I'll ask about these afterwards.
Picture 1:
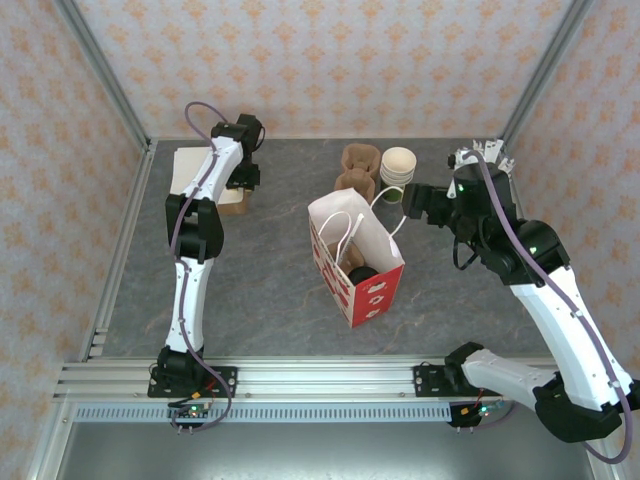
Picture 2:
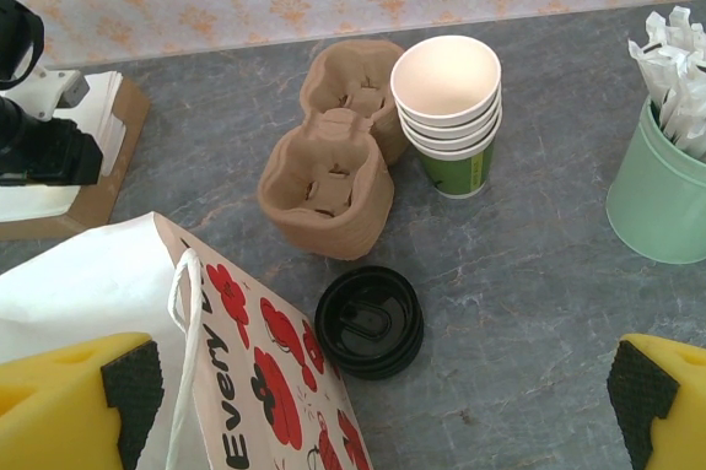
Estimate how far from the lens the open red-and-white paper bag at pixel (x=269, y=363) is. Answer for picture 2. 27.7 cm
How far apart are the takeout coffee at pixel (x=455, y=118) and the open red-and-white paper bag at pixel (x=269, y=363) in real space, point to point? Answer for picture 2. 21.6 cm
